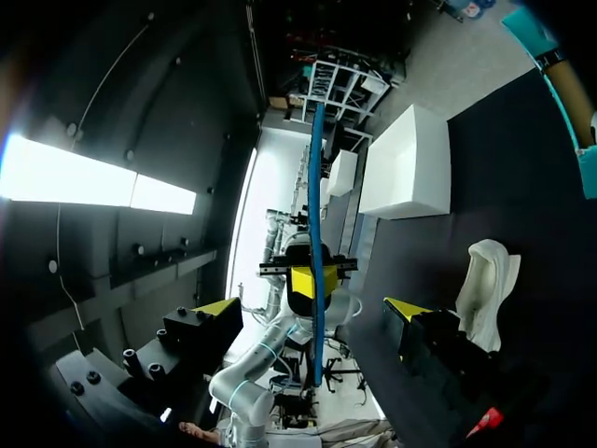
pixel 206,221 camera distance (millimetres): 4521
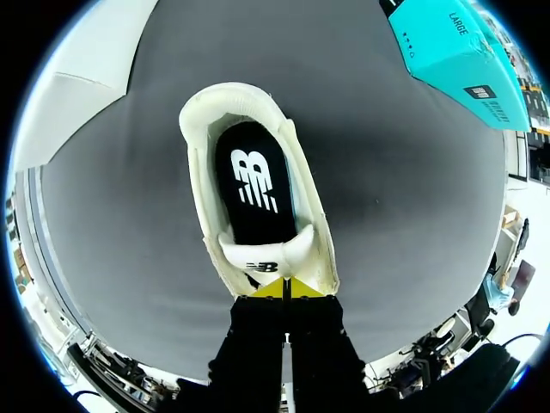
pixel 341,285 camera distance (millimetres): 234
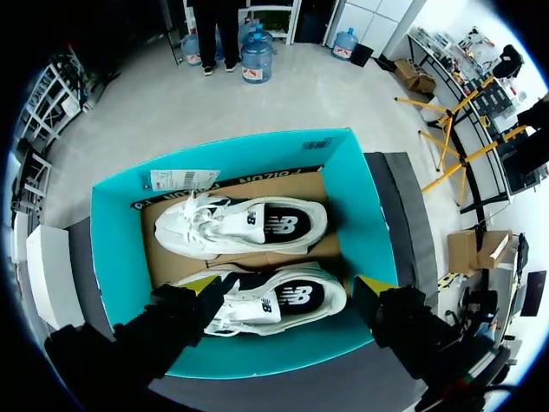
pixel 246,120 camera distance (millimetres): 1274
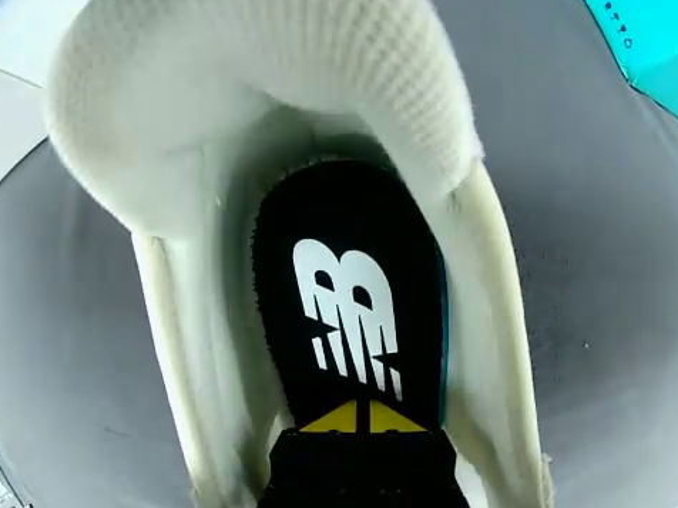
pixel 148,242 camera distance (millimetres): 93
